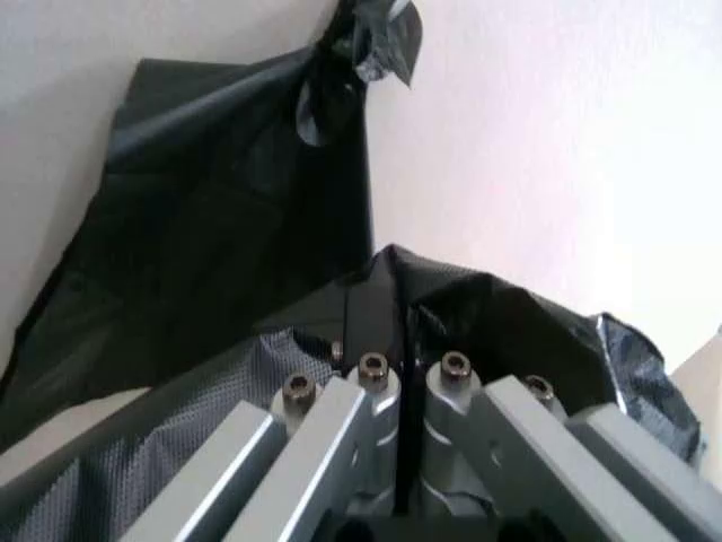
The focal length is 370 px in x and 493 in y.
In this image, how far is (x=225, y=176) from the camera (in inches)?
11.21

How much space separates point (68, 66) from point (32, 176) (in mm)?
68

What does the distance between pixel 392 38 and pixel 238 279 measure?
20.6 centimetres

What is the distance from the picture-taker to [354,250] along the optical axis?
37.7 cm

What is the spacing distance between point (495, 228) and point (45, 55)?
580 millimetres

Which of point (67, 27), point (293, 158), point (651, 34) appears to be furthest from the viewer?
point (651, 34)

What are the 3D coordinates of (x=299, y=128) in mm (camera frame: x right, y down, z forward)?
(-51, -92, 310)

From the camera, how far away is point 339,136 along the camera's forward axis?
33.0 cm

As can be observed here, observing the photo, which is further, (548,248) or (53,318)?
(548,248)

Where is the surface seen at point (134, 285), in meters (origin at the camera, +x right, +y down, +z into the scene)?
(-0.174, 0.007, 0.281)

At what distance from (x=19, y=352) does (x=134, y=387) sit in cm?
11.7

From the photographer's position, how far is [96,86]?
246 millimetres

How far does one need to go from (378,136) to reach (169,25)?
0.685 ft

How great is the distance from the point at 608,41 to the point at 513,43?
0.616 feet

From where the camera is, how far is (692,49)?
0.601 meters

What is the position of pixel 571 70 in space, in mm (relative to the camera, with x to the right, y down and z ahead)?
(289, -208, 498)

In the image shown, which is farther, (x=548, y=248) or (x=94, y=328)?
(x=548, y=248)

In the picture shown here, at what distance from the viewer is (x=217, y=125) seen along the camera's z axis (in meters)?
0.247

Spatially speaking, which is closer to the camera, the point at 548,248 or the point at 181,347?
the point at 181,347

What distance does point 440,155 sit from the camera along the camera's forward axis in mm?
458

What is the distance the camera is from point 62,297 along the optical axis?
242 millimetres

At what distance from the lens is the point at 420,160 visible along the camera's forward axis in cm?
44.5

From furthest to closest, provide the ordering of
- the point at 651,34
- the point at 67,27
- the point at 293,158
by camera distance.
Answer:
1. the point at 651,34
2. the point at 293,158
3. the point at 67,27
